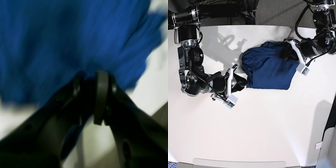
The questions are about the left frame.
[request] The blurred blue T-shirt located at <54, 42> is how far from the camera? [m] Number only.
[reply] 0.137
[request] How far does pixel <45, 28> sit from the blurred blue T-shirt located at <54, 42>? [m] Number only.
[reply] 0.017
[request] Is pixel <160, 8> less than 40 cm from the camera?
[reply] yes
